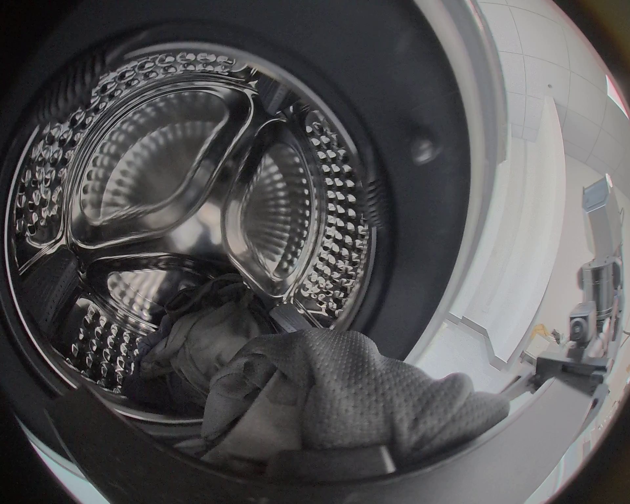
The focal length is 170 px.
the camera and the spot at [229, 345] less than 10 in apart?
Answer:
yep
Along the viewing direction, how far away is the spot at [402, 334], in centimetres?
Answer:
The range from the camera to the spot at [402, 334] is 12.8 cm.
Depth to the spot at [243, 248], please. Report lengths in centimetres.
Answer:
Measured from the camera, the spot at [243, 248] is 29.1 cm away.
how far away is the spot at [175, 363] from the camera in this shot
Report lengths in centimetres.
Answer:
The distance between the lens and the spot at [175, 363] is 11.7 cm.
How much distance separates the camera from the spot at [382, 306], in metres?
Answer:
The camera is separated from the spot at [382, 306] by 0.145 m.
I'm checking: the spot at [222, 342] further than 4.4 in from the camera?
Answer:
yep
